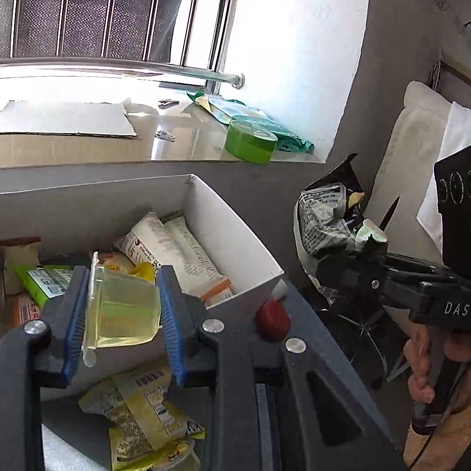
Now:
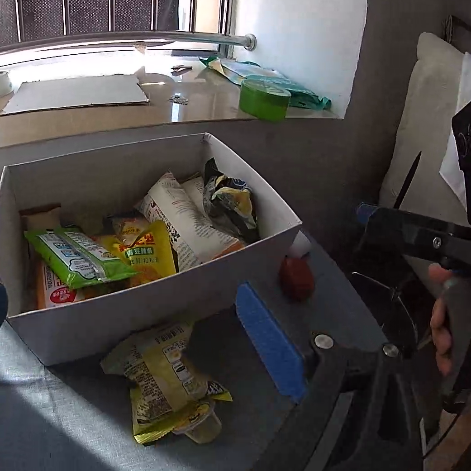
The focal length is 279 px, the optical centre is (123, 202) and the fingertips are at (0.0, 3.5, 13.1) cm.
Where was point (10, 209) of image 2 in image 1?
out of view
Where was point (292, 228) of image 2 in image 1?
[275, 277]
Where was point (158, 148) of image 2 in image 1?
[142, 186]
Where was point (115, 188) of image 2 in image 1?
[97, 224]
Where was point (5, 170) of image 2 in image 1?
out of view
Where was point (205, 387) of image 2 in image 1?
[185, 428]
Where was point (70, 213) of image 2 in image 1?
[50, 247]
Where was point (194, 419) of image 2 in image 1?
[173, 457]
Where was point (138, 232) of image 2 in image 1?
[118, 269]
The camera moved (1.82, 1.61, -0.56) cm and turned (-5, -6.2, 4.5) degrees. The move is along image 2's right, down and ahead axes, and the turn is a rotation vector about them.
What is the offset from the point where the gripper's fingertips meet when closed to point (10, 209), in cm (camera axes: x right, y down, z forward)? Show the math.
Match in image 1: out of view, so can't triangulate
Depth ~ 30.5 cm
Right of the camera ~ -13.2 cm
Down from the camera ~ 0.9 cm
Offset = (right, down, depth) - fingertips = (-13.2, 0.9, 30.5) - (0.0, 3.5, 13.1) = (-13.2, -2.6, 17.4) cm
Is that point where the fingertips would close? no
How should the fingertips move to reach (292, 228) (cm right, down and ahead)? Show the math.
Match in image 1: (275, 277)
Lens distortion: large, but it has little effect on this depth
Corrected for the turn = (275, 277) rotated by (5, 6.2, -4.5) degrees = (318, 242)
Parallax in x = 318 - 292 = 26 px
Pixels from centre = 318 - 123 = 195 px
Depth = (focal length * move right - pixels from centre * move ahead) / parallax = (279 * 1.82 - 195 * (-0.56)) / 26 = (507.78 - (-109.2)) / 26 = 616.98 / 26 = 23.7 cm
Right of the camera ~ 16.6 cm
Down from the camera ~ 2.6 cm
Offset = (right, down, depth) - fingertips = (16.6, 2.6, 23.7) - (0.0, 3.5, 13.1) = (16.6, -0.9, 10.6) cm
Is that point where the fingertips would close? no
